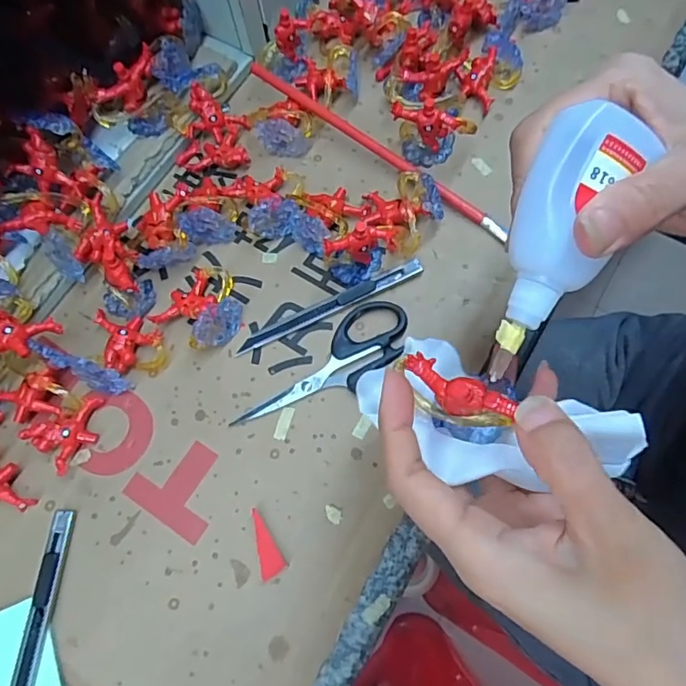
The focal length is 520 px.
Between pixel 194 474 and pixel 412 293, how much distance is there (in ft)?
0.595

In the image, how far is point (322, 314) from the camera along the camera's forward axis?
35.0 centimetres

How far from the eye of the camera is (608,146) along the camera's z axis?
6.92 inches

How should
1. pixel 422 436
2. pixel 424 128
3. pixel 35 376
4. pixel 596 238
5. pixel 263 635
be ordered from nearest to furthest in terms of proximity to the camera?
pixel 596 238
pixel 422 436
pixel 263 635
pixel 35 376
pixel 424 128

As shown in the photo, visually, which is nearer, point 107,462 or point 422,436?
point 422,436

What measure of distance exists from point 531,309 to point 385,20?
1.028 ft

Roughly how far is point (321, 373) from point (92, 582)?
7.09 inches

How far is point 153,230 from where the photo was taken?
1.163 feet

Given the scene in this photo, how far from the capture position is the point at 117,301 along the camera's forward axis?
0.361 m

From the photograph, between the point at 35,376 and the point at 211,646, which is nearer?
the point at 211,646

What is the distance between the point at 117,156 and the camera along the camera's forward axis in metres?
0.388

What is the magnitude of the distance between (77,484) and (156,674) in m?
0.119

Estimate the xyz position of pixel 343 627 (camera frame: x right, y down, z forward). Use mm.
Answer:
(0, 161, 296)

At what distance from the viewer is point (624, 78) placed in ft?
0.628

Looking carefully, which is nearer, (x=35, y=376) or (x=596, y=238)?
(x=596, y=238)

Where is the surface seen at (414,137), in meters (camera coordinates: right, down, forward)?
(0.053, -0.152, 0.387)

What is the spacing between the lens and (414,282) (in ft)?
1.151

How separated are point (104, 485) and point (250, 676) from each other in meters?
0.141

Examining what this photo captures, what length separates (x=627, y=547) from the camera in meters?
0.160

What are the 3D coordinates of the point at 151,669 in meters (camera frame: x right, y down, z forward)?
(-0.104, 0.178, 0.286)

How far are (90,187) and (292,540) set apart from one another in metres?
0.273

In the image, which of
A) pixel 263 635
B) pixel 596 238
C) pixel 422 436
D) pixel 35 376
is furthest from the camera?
pixel 35 376

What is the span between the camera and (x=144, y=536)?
1.023 feet
